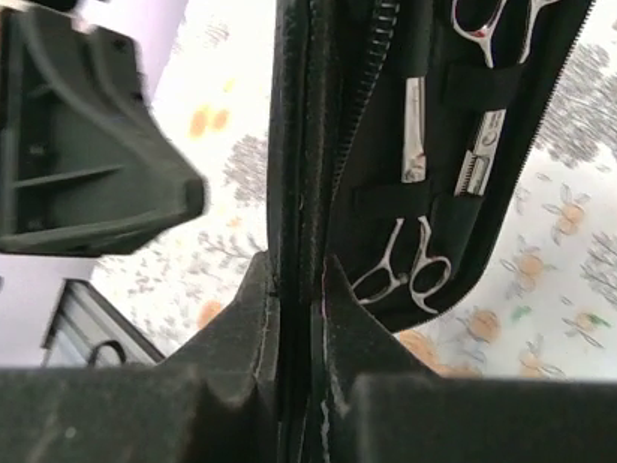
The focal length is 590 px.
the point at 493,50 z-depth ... 6.1 in
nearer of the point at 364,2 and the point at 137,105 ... The point at 364,2
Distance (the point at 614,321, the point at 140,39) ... 24.9 in
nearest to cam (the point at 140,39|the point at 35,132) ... The point at 35,132
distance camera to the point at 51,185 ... 8.7 in
